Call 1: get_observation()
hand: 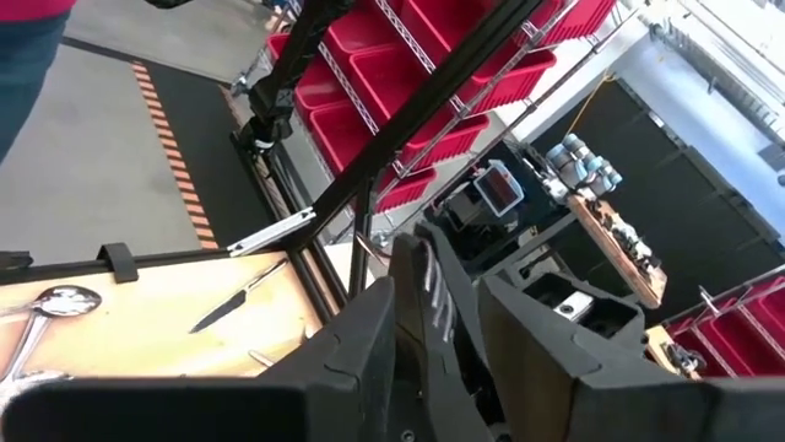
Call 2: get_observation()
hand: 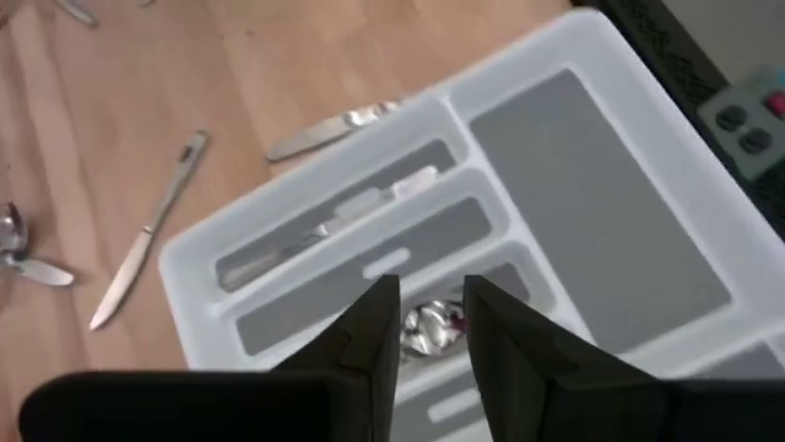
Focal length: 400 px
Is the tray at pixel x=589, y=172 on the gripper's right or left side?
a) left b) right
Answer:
b
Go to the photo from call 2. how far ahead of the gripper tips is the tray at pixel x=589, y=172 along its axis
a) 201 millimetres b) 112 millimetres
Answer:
a
